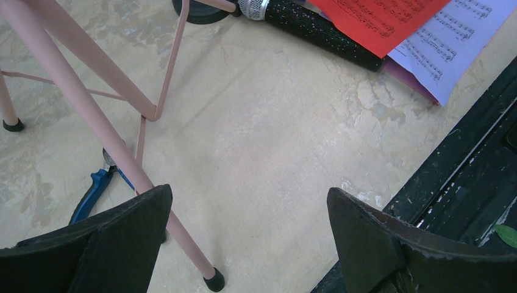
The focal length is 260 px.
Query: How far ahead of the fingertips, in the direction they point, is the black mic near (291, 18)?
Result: About 30.9 centimetres.
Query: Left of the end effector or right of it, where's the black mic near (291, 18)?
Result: Right.
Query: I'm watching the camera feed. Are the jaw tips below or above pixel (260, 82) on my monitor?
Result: Below.
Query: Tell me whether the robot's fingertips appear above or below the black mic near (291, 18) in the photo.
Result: Below.
